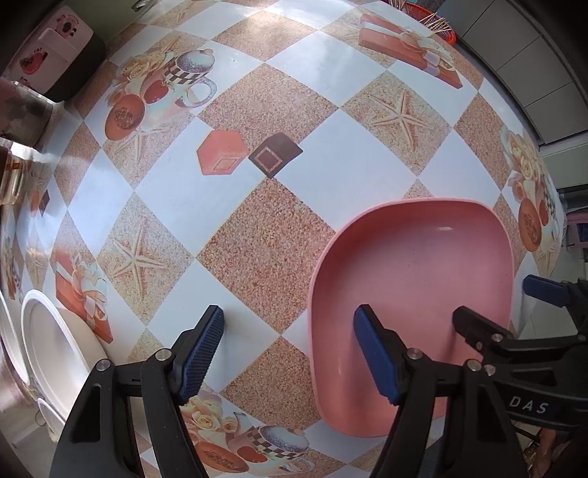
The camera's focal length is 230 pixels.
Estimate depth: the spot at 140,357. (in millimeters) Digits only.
123

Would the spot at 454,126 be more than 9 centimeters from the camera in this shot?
yes

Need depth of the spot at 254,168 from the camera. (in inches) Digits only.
4.7

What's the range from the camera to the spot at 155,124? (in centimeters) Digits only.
11.9

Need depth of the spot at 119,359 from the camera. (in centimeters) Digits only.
12.4

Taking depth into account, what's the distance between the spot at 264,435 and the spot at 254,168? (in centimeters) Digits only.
18.0

